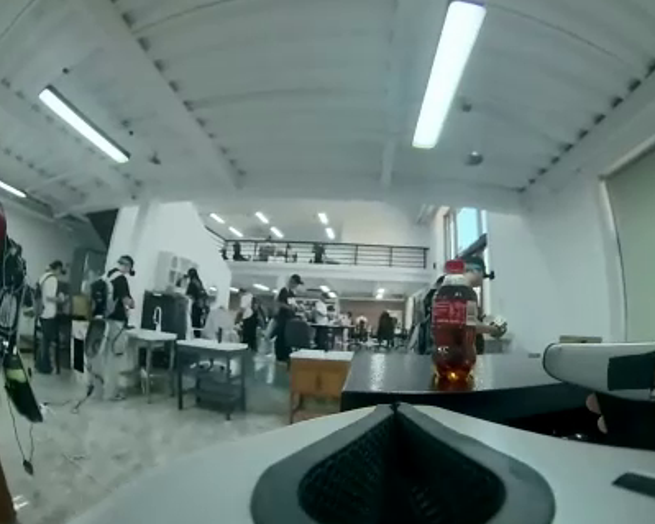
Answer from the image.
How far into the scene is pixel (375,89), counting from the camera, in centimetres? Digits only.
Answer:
173.6
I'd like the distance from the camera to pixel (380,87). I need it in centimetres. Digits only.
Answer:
171.4
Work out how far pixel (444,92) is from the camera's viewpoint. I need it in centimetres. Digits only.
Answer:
129.5
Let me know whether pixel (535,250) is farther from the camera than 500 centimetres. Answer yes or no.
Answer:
No
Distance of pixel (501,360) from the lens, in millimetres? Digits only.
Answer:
395
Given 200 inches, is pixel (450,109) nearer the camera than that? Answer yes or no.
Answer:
Yes
